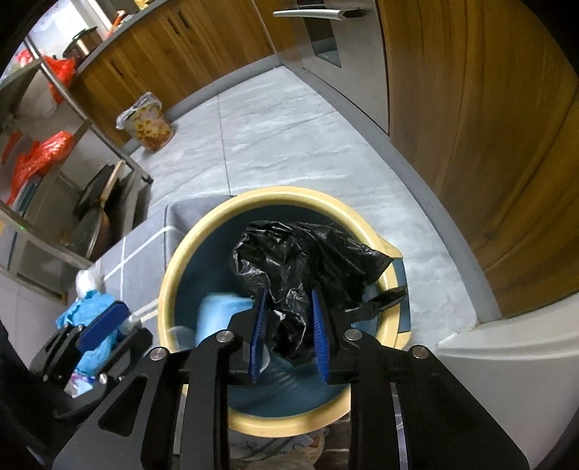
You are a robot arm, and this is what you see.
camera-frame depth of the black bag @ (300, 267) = 13.2 centimeters.
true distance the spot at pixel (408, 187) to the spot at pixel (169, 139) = 120.0 centimeters.
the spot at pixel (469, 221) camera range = 27.5 centimeters.
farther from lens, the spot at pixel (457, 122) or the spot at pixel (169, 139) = The spot at pixel (169, 139).
